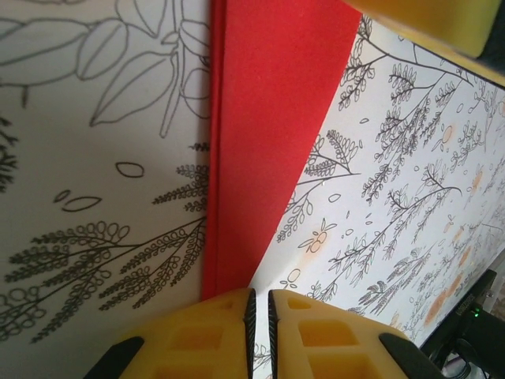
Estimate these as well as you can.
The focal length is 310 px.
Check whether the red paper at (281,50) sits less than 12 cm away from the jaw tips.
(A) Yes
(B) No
A
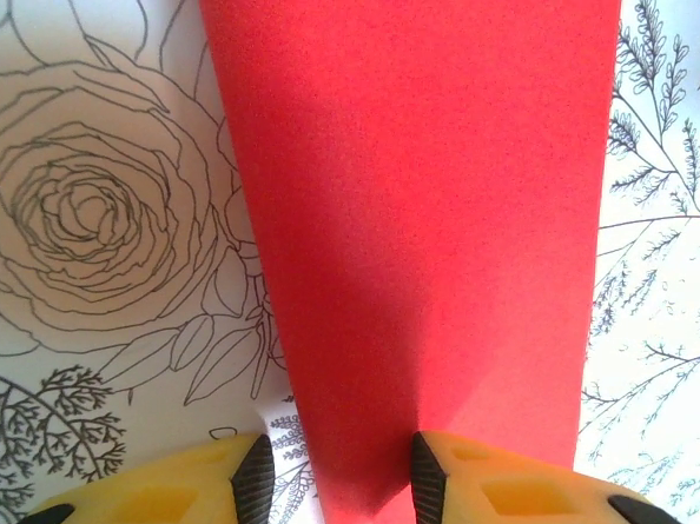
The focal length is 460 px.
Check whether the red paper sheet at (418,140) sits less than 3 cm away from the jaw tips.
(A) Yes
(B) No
B
